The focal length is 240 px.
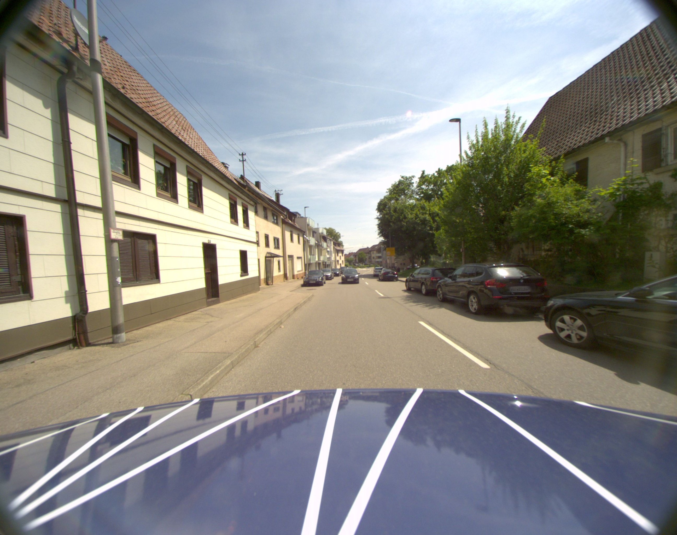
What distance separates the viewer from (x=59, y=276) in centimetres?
398

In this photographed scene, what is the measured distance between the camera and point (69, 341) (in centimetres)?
406

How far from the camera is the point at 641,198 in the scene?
7.36 meters

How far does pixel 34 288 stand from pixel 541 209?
12.2 meters

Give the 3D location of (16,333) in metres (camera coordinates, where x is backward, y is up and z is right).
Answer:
(-3.40, -0.90, -4.62)

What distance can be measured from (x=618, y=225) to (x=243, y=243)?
48.3 feet

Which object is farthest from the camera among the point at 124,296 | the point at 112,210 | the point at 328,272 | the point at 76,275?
the point at 328,272

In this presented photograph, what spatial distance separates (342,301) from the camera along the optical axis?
39.6 ft

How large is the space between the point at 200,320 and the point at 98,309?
2.67 metres

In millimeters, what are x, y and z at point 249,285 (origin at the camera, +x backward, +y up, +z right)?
(-12538, -798, -4767)

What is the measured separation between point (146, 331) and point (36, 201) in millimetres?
3180

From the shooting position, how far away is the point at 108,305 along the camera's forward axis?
188 inches

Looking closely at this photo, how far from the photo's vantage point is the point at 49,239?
3843mm

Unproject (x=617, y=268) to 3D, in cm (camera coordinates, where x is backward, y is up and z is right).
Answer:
(-728, 6, 848)

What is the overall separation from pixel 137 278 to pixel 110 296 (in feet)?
4.86

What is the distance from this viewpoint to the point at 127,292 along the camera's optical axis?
5.24 m

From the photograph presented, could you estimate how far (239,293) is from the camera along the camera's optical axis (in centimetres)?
1128

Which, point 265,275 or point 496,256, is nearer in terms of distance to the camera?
point 496,256

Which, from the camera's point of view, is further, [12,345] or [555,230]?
[555,230]

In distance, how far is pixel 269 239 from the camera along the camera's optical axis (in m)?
20.1

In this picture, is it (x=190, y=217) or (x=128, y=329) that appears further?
(x=190, y=217)

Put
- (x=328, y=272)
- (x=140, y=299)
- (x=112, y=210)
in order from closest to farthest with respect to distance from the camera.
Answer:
1. (x=112, y=210)
2. (x=140, y=299)
3. (x=328, y=272)

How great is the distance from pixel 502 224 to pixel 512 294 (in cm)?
691
